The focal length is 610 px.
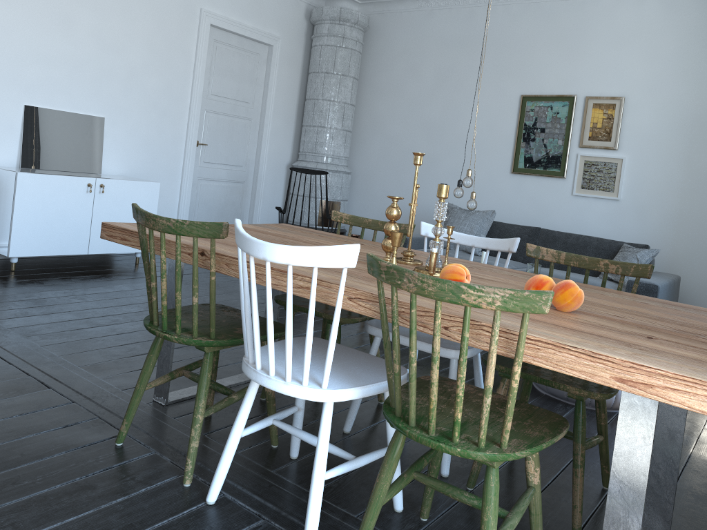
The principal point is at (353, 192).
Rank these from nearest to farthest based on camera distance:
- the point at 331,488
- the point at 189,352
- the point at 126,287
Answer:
the point at 331,488, the point at 189,352, the point at 126,287

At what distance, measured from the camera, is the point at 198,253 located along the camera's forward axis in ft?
6.46

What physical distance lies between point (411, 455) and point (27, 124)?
163 inches

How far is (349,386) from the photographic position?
165cm

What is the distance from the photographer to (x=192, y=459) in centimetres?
188

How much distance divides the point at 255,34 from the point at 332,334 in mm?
5628

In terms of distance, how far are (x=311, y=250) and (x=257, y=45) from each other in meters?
5.70

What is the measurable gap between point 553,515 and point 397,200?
1.13 meters

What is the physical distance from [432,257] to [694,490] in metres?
1.43

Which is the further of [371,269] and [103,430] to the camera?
[103,430]

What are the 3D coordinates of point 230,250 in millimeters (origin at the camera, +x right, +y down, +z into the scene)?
(-404, 190, 2006)

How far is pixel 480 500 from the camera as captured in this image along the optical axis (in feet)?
5.06

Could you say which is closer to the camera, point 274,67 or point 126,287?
point 126,287

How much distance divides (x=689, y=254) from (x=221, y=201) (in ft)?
15.1

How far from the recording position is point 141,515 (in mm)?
1691

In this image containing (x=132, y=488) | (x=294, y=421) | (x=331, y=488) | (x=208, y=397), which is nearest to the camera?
(x=132, y=488)

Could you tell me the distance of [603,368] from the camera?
1222mm

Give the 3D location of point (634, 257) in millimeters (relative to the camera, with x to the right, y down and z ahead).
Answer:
(2270, 528, 4917)

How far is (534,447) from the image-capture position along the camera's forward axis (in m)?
1.40

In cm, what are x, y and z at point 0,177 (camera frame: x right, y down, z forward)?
(-261, -11, 449)

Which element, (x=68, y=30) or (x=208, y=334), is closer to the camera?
(x=208, y=334)

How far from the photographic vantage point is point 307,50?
7434 mm

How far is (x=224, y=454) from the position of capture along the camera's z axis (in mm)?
1790
